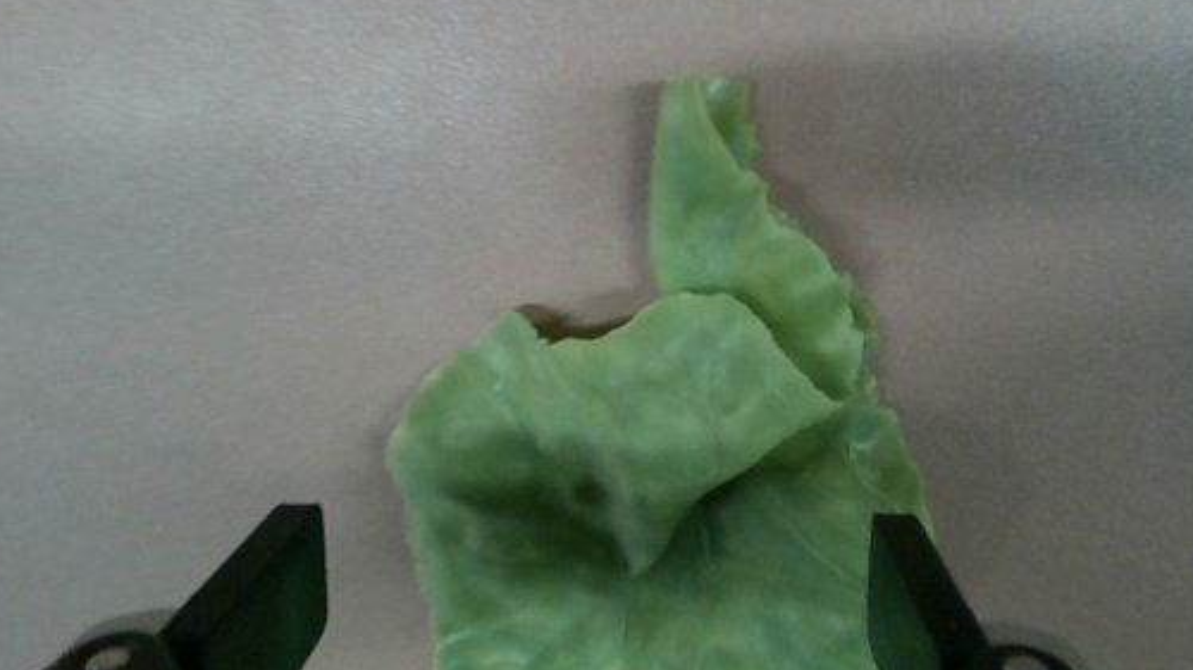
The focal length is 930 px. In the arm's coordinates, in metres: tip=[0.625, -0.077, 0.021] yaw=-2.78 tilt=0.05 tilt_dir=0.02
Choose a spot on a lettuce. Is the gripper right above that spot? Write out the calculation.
Lettuce: pixel (662, 544)
Where the gripper would land: (607, 521)
Gap right in the picture ≈ 0.010 m
Gap up in the picture ≈ -0.005 m
Picture right, in the arm's axes = (cos(yaw), sin(yaw)) = (cos(-2.78), sin(-2.78)) = (-0.935, -0.354)
Picture up, in the arm's axes = (-sin(yaw), cos(yaw)) = (0.354, -0.935)
Move = gap right * picture right + gap up * picture up = 0.010 * (-0.935, -0.354) + (-0.005) * (0.354, -0.935) = (-0.011, 0.001) m
Goal = tip + move = (0.625, -0.077) + (-0.011, 0.001) = (0.614, -0.076) m
Length of the move = sqrt((-0.011)^2 + 0.001^2) = 0.011 m
Lined up (within 0.02 m)? 0.011 < 0.02, so yes
